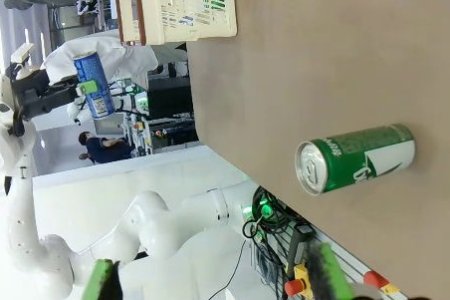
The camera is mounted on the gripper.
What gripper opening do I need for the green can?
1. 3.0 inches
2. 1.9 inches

2

